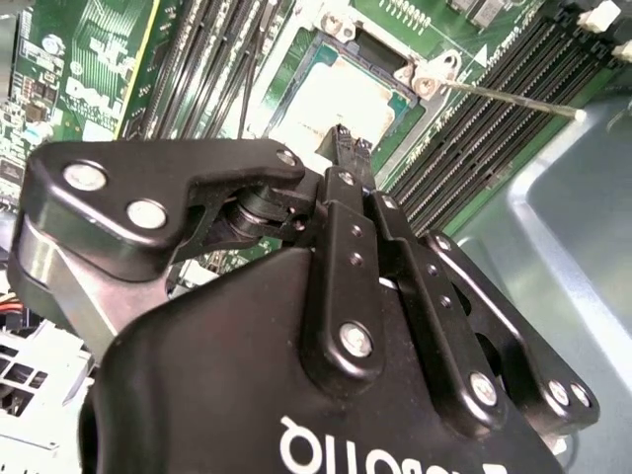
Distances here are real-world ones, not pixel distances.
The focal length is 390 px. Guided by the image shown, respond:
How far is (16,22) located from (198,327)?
0.179 metres

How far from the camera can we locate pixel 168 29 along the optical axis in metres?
0.149

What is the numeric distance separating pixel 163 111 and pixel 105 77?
1.15 inches

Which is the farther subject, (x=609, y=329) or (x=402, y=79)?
(x=402, y=79)

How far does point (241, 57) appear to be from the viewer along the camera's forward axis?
165mm

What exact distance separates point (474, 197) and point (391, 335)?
0.453ft

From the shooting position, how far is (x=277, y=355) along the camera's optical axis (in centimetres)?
6.7

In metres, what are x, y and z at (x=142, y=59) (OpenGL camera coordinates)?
(-0.061, 0.063, -0.139)

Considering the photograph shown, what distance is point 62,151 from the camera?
0.241ft

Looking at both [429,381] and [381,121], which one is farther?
[381,121]

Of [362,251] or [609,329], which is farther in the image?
[609,329]

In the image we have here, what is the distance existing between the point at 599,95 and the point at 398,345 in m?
0.160

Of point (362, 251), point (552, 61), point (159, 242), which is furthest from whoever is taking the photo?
point (552, 61)

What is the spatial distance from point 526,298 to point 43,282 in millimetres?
162

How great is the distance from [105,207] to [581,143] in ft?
0.626

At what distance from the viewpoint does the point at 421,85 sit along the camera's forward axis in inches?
6.52

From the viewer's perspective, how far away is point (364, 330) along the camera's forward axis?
7.2cm

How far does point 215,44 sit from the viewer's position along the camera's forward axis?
0.162 metres

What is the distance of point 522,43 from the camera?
6.08 inches

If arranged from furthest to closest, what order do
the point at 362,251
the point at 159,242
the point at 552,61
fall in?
the point at 552,61 → the point at 362,251 → the point at 159,242

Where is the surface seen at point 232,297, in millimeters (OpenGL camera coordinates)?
(-15, -11, -72)

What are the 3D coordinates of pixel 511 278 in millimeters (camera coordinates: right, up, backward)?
(85, -19, -169)

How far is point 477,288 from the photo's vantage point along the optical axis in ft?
0.378
